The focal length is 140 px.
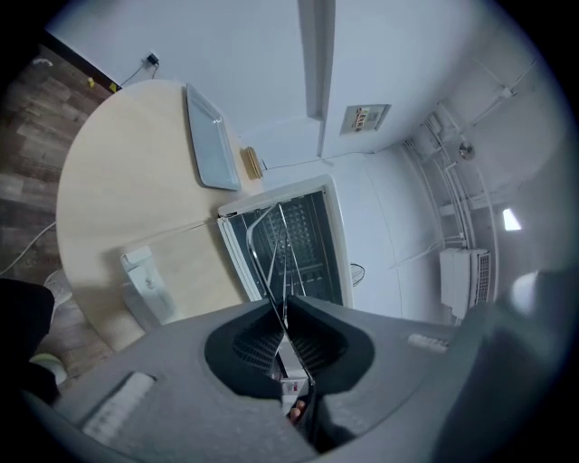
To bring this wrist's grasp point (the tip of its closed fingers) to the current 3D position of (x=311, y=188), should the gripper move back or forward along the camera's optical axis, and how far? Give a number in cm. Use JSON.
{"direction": "forward", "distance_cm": 15.0}

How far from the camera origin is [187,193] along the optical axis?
0.227 meters

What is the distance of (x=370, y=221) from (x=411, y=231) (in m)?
0.724

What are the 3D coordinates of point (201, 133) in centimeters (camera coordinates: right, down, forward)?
(-23.3, -26.6, 29.6)

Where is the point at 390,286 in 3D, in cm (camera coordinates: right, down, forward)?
(153.5, 83.6, 163.7)

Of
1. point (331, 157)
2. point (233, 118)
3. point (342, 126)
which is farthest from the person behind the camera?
point (331, 157)

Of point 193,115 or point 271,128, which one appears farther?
point 271,128

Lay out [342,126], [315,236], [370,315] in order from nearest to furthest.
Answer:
[370,315], [315,236], [342,126]

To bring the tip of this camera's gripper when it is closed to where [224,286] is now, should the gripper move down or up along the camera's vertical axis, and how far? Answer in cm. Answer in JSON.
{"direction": "down", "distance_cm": 7.0}

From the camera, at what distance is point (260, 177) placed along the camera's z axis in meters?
0.663

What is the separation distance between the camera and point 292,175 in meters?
1.875

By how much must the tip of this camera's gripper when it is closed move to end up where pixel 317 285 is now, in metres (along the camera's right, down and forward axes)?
(0.106, 0.145, 0.348)

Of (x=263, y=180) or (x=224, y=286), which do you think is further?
(x=263, y=180)

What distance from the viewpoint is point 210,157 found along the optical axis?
12.92 inches

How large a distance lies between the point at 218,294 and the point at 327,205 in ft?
0.920

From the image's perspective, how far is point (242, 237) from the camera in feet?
1.116

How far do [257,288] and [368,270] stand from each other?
1.881 m

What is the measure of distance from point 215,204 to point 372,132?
2104mm

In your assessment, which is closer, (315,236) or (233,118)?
(315,236)

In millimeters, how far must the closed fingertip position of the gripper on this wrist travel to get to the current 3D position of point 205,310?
187

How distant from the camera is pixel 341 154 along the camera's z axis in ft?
5.917

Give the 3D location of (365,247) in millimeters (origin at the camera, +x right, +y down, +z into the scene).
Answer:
(1098, 249, 1734)

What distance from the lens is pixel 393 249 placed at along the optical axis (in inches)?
65.84

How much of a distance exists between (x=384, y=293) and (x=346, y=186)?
1.660m

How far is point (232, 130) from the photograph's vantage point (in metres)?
0.548

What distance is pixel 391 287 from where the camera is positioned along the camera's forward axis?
5.359 ft

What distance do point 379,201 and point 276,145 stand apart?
1.618 meters
